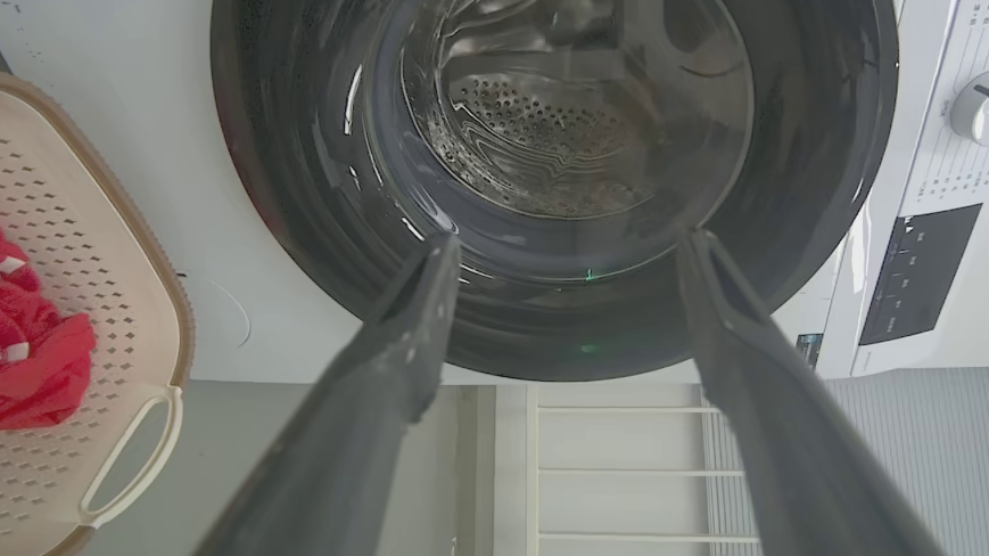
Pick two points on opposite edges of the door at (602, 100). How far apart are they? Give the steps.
Real span ≈ 48.9 cm
Edge pixels: (216, 100), (893, 100)
Apparent span = 893 − 216 = 677 px
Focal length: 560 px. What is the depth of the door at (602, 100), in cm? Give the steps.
Distance from the camera = focal length × real span / apparent span = 560 × 48.9 / 677 = 40.4 cm
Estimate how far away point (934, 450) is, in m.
1.621
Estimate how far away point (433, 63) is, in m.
0.475
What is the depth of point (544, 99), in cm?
48.9
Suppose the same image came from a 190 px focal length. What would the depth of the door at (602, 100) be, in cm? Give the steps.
Distance from the camera = focal length × real span / apparent span = 190 × 48.9 / 677 = 13.7 cm
